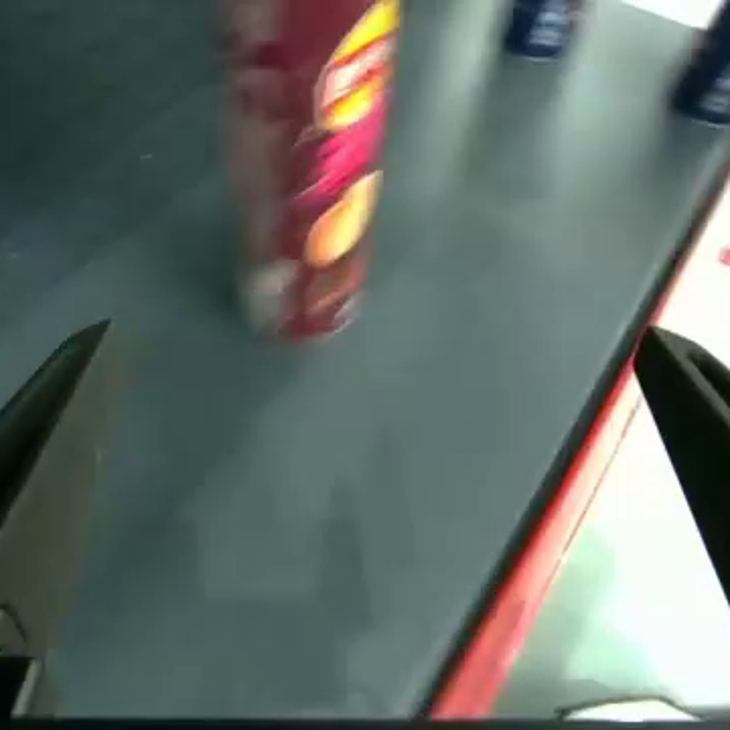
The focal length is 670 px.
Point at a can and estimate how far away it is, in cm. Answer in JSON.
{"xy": [526, 39], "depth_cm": 51.5}
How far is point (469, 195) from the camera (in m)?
0.443
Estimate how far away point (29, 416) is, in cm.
9.7
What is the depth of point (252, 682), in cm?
27.6
